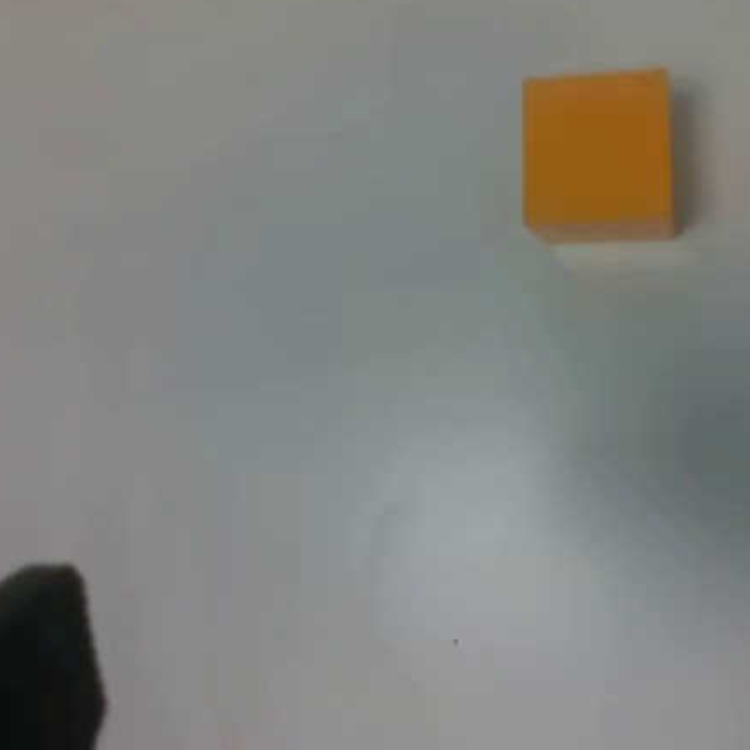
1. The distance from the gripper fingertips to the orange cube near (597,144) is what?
about 19.1 cm
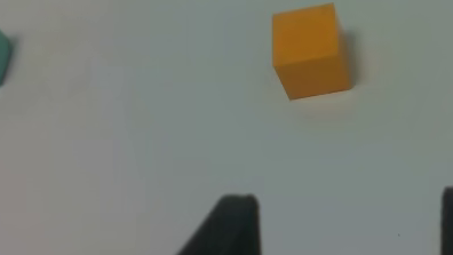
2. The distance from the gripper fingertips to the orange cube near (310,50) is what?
about 29.1 cm
